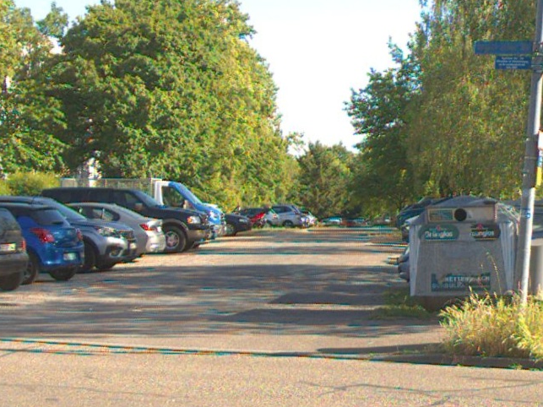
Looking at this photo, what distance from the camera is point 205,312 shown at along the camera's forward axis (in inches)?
811

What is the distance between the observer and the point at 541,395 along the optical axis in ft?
39.8

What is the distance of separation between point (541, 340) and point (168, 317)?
6.78 m

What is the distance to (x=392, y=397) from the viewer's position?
1196 centimetres

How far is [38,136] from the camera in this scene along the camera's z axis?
268 ft

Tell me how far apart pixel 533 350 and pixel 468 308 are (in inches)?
38.3

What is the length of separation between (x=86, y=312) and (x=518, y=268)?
6604mm

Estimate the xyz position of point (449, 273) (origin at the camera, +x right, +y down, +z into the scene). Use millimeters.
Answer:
(2492, 931, 18975)

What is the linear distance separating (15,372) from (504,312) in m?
5.37

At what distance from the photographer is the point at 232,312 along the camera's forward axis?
67.5ft

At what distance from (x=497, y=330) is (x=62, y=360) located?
4.86 m

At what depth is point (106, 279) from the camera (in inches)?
1077

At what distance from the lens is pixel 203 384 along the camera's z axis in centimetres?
1281

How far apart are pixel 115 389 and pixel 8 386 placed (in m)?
1.02

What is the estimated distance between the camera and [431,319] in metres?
18.8

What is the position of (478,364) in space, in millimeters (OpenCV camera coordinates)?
(2322, 1729, 15178)

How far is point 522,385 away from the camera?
12907 mm

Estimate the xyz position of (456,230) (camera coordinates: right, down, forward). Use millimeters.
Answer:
(2595, 356, 19011)
